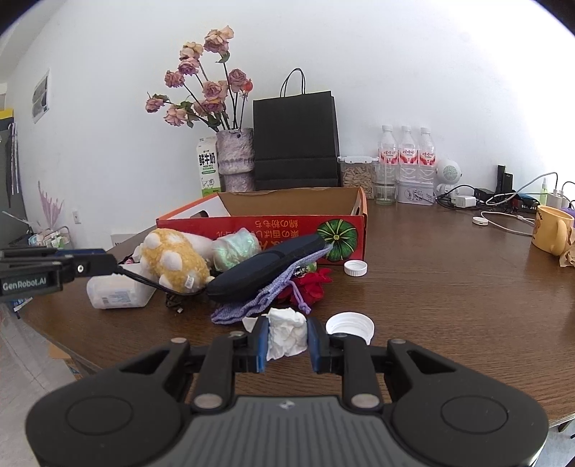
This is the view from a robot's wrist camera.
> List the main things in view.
Gripper, crumpled tissue, pile of mixed objects, red box, flower vase, black bag, clear bottles, yellow mug, cables, table
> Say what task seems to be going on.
The gripper seems to be picking up a crumpled white tissue from the table.
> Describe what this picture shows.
A dark gripper reaches over a wooden table holding a pile of mixed objects, a red box, a vase of pink flowers, a black bag and clear bottles, with a white wall behind.
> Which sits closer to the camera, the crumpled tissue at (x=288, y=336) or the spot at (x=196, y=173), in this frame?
The crumpled tissue at (x=288, y=336) sits closer.
